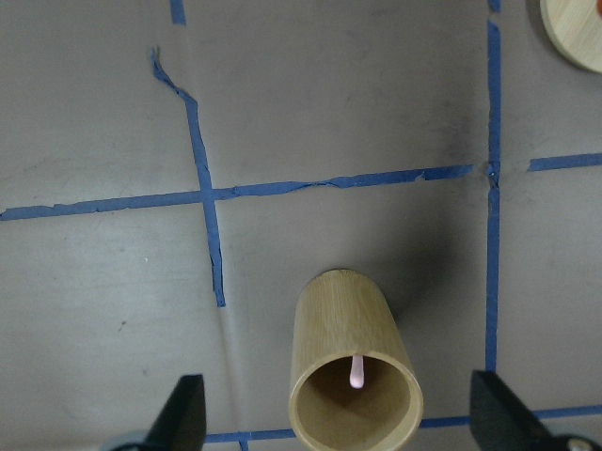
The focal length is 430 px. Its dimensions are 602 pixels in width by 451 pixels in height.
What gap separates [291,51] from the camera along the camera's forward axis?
13.10 inches

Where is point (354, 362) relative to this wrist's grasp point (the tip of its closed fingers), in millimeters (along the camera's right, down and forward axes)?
(23, 40, 151)

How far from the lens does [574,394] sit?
40.5 cm

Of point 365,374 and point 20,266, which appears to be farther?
point 20,266

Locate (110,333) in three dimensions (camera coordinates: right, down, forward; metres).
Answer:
(-0.179, 0.101, 0.396)

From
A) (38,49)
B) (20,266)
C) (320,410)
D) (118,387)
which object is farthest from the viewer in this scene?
(118,387)

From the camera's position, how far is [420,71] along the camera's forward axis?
335 mm

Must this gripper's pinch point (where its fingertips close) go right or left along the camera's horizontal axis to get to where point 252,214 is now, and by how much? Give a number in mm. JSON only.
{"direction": "left", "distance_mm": 56}

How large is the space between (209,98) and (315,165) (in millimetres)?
99

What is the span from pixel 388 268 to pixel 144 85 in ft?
0.820

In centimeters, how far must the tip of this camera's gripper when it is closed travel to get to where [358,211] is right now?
21.8

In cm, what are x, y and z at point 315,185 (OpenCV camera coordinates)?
(0.7, -3.1, 35.9)

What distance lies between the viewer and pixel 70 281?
384mm

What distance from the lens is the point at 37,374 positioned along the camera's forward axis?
16.11 inches

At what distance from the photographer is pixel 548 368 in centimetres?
39.8

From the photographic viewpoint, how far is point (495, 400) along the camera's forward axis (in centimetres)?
12.7

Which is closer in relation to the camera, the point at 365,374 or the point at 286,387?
the point at 365,374

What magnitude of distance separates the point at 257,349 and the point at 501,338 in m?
0.222

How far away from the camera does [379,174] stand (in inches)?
14.00

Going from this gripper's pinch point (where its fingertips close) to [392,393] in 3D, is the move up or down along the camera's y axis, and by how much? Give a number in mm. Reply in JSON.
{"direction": "down", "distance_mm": 59}

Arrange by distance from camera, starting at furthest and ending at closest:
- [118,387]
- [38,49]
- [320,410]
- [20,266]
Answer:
[118,387] → [20,266] → [38,49] → [320,410]

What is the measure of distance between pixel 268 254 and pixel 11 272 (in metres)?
0.229

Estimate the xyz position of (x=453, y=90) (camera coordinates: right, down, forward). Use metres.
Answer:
(0.115, -0.103, 0.338)

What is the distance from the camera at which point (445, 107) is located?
1.120ft

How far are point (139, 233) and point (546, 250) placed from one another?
34.7 centimetres

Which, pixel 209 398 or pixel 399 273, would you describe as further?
pixel 209 398

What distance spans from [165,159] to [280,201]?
0.100 m
